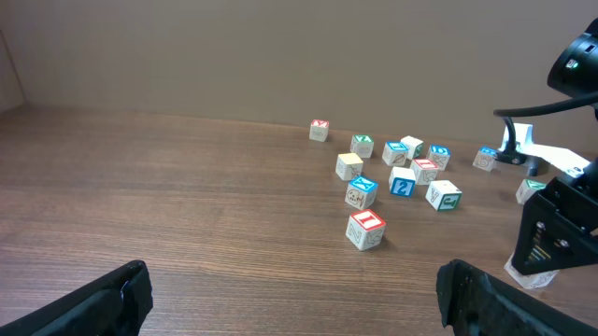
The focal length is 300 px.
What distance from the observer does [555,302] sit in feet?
0.995

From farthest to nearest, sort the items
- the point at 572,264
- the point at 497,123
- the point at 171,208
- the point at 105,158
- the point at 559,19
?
1. the point at 497,123
2. the point at 559,19
3. the point at 105,158
4. the point at 171,208
5. the point at 572,264

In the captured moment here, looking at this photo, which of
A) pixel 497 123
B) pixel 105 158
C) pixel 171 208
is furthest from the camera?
pixel 497 123

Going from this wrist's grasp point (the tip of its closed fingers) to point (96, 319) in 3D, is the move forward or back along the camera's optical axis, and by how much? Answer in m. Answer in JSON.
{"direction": "back", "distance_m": 0.024}

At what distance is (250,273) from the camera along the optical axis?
29.8 cm

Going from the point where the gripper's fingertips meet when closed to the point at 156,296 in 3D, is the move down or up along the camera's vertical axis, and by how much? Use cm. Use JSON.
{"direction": "down", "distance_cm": 7.9}

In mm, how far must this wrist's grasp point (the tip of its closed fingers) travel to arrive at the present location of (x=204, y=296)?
211

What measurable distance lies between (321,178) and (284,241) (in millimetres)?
146

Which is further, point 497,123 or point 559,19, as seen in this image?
point 497,123

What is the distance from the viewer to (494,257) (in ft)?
1.146

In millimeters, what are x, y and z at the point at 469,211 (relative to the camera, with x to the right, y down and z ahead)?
(239, 59, 422)

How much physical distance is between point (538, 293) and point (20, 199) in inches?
23.08

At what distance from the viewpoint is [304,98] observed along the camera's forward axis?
1.954 feet

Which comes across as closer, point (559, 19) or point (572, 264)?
point (572, 264)

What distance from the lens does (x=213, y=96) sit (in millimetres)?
595

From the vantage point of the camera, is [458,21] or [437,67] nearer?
[458,21]

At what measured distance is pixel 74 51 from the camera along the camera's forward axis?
1.823ft

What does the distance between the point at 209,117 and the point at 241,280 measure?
0.411m

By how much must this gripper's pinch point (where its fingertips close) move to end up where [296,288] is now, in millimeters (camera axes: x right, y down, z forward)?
(-2, 80, 193)

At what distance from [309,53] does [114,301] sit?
53.8cm

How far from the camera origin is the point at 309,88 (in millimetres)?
586

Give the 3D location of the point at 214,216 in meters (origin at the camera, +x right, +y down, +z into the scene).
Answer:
(-0.102, 0.056, 0.364)

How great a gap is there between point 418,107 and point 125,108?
1.926ft

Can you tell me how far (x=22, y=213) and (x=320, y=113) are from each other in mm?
474

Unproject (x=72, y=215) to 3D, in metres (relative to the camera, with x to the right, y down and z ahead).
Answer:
(-0.258, 0.052, 0.341)

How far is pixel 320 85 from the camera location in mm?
582

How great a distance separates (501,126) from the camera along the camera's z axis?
2.036 ft
